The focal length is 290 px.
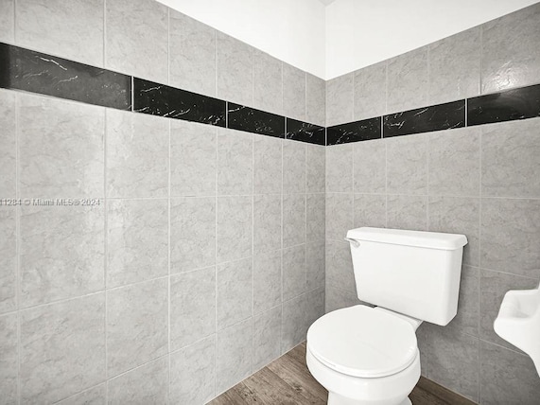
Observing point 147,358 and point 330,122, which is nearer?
point 147,358

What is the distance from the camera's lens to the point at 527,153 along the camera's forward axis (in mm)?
1232

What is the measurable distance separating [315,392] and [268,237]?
2.75ft

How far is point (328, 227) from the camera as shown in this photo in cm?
202

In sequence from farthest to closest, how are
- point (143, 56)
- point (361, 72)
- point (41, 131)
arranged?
point (361, 72) → point (143, 56) → point (41, 131)

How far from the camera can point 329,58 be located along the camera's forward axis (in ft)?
6.53

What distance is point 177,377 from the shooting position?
133cm

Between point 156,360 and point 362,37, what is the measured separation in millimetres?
2080

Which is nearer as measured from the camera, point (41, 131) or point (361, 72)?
point (41, 131)

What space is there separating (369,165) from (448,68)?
0.63m

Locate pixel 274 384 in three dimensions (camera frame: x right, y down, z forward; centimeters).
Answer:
(3, 98, 156)

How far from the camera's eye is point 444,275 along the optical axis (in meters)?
1.28

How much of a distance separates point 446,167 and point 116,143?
60.3 inches

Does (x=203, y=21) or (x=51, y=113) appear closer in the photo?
(x=51, y=113)

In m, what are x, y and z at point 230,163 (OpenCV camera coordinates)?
(-0.20, -0.20, 1.49)

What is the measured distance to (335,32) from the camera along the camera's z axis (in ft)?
6.42

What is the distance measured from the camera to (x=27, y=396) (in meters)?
0.98

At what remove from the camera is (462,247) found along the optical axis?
139 cm

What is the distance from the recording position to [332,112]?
1.99 m

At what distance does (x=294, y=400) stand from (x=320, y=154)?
1.44m

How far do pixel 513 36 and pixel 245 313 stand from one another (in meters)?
1.84

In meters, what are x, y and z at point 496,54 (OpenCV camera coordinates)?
(1.05, -0.68, 1.31)

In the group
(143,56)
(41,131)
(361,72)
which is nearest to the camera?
(41,131)
